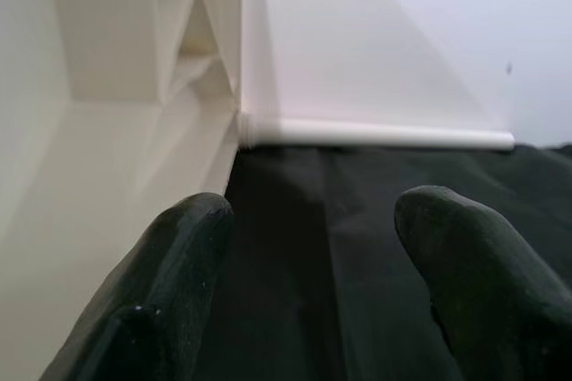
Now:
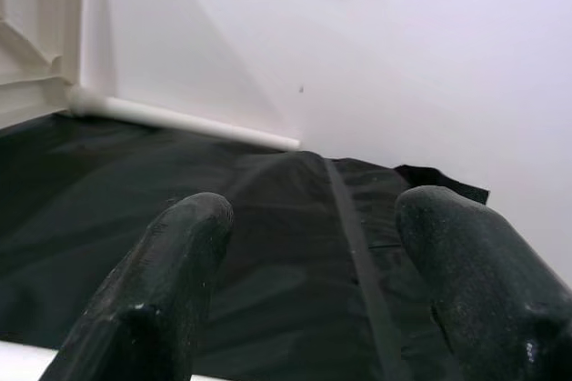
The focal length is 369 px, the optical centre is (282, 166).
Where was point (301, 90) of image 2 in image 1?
[508, 71]
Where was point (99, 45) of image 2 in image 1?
[252, 56]
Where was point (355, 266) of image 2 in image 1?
out of view
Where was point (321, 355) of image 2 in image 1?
out of view
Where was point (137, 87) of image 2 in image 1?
[303, 100]
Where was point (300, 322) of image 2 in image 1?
out of view
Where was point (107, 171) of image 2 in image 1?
hidden
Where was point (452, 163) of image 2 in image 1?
out of view
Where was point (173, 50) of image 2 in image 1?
[345, 47]
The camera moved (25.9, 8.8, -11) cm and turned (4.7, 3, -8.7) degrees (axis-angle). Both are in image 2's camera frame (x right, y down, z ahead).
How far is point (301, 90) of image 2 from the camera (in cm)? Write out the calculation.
Match in image 1: (508, 71)
Lens distortion: small
Corrected for the turn = (508, 71) rotated by (-4.7, -3, 8.7) degrees = (488, 137)
Disparity in x = 488 - 301 = 187 px
Pixels from centre = 488 - 282 = 206 px
Depth = (focal length * move right - pixels from centre * move ahead) / disparity = (369 * 25.9 - 206 * (-11)) / 187 = (9557.1 - (-2266)) / 187 = 11823.1 / 187 = 63.2 cm
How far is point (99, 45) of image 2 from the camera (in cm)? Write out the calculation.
Match in image 1: (252, 56)
Lens distortion: small
Corrected for the turn = (252, 56) rotated by (-4.7, -3, 8.7) degrees = (248, 83)
Disparity in x = 248 - 99 = 149 px
Pixels from centre = 248 - 282 = -34 px
Depth = (focal length * move right - pixels from centre * move ahead) / disparity = (369 * 25.9 - (-34) * (-11)) / 149 = (9557.1 - 374) / 149 = 9183.1 / 149 = 61.6 cm
